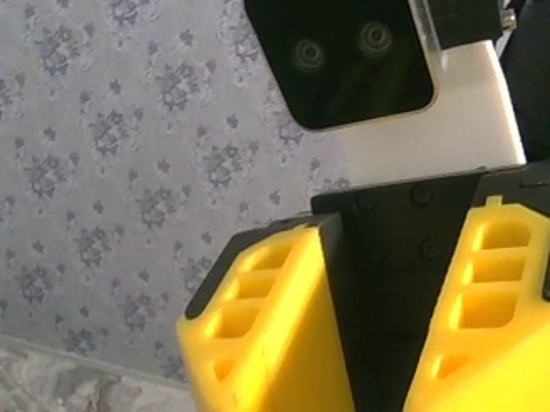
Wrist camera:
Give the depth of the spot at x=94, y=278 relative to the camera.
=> Along the camera's viewing axis, the spot at x=94, y=278 is 29.4 inches out.
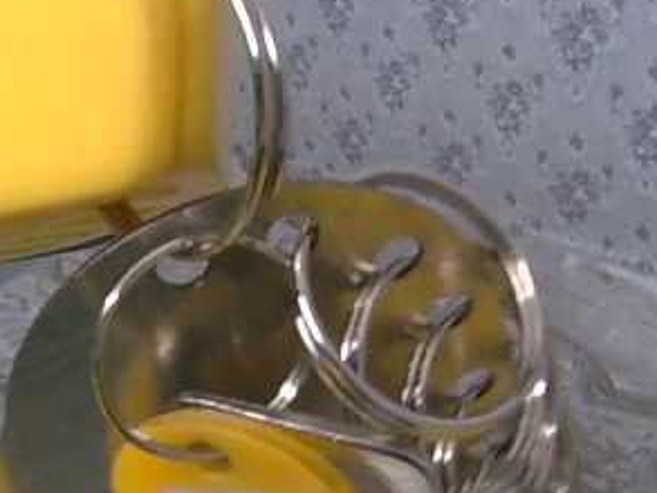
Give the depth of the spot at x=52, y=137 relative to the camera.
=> Along the camera's viewing axis, the spot at x=52, y=137 is 2.4 inches out.
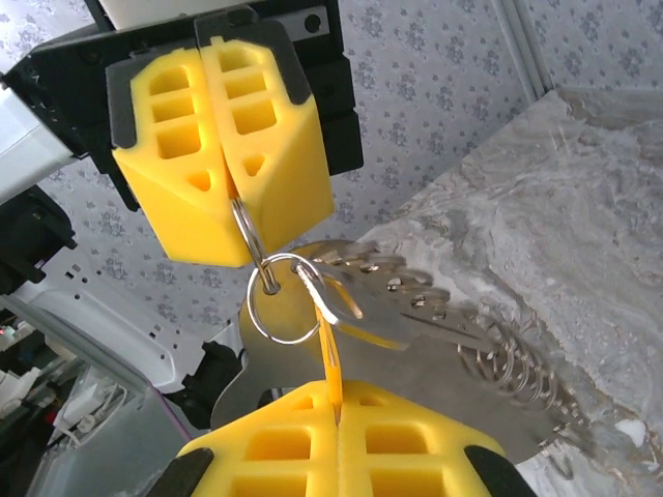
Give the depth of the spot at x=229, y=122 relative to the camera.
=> Along the camera's viewing axis, the spot at x=229, y=122 is 3.9 inches out.
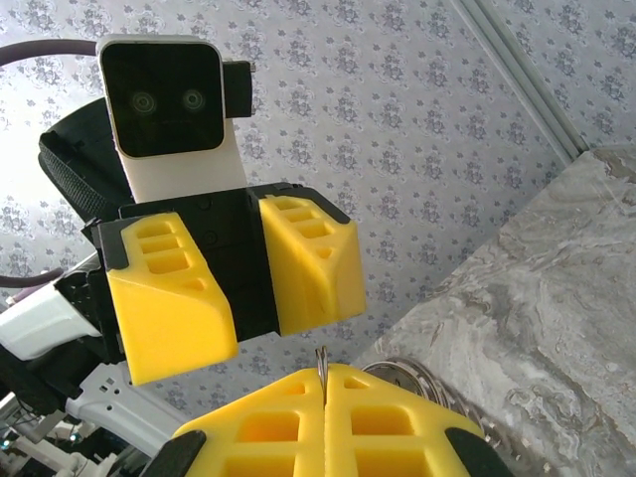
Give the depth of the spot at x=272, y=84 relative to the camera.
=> Along the camera's viewing axis, the spot at x=272, y=84 is 27.6 inches out.
